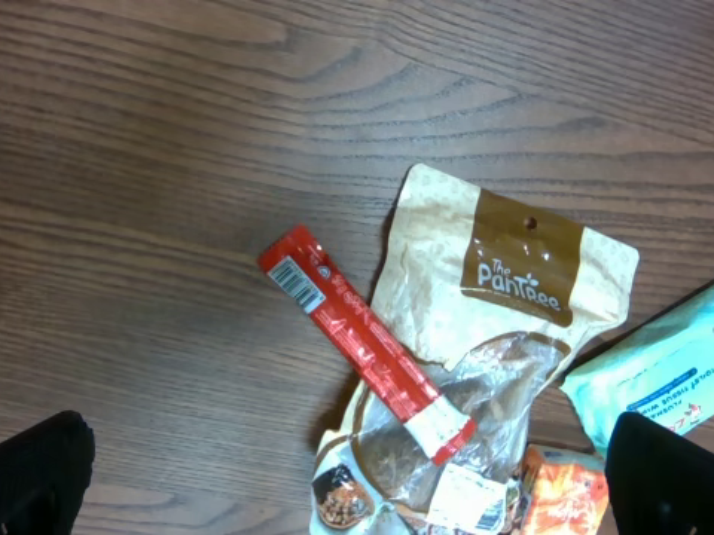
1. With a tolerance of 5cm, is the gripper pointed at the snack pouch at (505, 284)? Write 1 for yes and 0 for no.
0
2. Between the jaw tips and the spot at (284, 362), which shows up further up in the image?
The spot at (284, 362)
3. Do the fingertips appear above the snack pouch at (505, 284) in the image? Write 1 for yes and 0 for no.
0
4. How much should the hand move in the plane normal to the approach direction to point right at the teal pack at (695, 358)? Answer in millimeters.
Right by 216mm, then down by 106mm
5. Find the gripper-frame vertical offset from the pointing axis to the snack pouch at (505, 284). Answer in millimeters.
Down by 52mm
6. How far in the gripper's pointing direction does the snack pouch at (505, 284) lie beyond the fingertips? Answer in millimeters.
~164mm
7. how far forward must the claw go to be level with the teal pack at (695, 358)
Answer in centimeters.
~17cm
